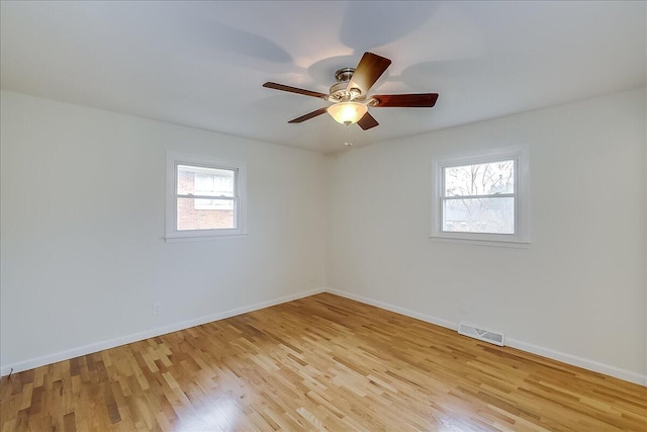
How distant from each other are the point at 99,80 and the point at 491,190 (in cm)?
398

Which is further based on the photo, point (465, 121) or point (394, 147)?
point (394, 147)

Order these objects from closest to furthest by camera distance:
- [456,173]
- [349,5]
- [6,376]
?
[349,5] → [6,376] → [456,173]

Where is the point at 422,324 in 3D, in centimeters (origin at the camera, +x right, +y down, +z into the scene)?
(127, 140, 373)

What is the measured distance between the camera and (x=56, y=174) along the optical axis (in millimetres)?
2777

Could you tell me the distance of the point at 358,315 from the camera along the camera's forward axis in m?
4.06

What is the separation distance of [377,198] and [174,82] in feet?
9.92

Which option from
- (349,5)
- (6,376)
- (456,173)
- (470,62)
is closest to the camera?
(349,5)

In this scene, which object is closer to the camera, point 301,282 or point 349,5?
point 349,5

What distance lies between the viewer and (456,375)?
2533 mm

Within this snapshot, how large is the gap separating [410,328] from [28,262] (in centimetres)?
403

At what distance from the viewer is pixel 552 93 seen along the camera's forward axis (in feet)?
8.39

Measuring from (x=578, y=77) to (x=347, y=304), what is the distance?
3.74 m

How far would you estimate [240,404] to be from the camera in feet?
7.09

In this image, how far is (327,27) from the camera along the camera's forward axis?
1671mm

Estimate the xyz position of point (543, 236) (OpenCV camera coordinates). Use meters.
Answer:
(2.22, 0.20, 2.91)

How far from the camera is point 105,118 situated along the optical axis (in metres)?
3.03

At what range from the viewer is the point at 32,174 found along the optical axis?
2.67 meters

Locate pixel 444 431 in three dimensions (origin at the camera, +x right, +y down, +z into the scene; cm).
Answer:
(79, 140, 188)

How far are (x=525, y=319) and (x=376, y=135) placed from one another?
275 cm

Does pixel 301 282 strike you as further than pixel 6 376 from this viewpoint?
Yes

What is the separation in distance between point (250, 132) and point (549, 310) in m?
3.93

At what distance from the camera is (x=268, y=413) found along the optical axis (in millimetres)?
2061
